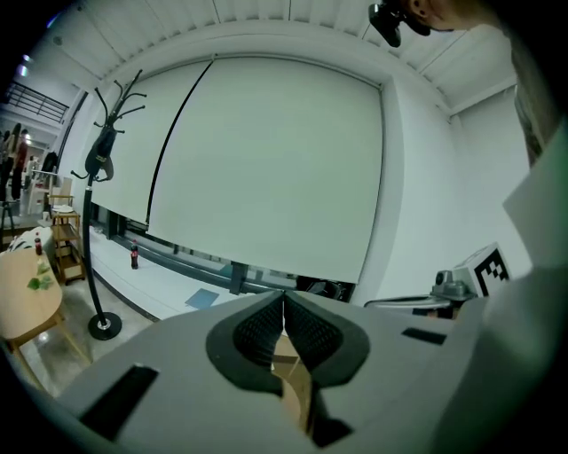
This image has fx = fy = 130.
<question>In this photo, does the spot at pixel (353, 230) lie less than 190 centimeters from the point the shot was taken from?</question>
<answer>Yes</answer>
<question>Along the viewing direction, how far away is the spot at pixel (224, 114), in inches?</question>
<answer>30.9 inches</answer>
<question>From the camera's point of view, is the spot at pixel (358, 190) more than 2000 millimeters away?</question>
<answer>No</answer>
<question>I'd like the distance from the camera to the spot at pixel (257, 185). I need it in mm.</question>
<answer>831 millimeters</answer>
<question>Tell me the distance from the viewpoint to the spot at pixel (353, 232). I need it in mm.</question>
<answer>880 millimeters</answer>
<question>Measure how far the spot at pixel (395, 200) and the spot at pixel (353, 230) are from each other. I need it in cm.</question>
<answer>35.4 centimeters</answer>
